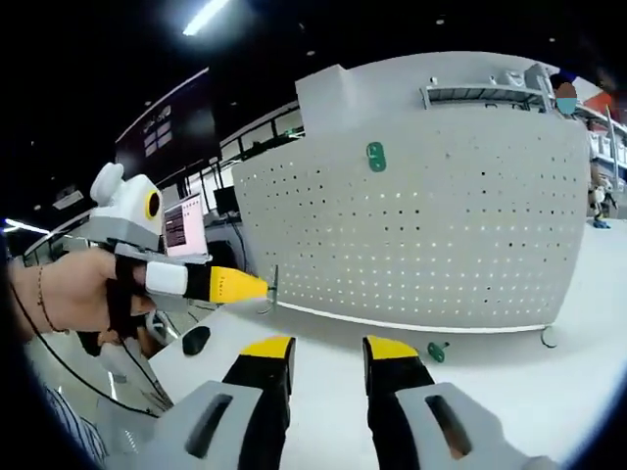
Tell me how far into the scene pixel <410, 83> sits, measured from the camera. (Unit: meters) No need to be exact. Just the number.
1.96
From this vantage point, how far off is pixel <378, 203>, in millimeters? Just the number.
306
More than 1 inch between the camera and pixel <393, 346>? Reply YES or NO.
YES
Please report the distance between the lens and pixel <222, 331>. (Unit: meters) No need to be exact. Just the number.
0.44
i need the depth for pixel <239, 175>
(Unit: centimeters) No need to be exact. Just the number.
43
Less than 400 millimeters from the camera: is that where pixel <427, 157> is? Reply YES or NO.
YES
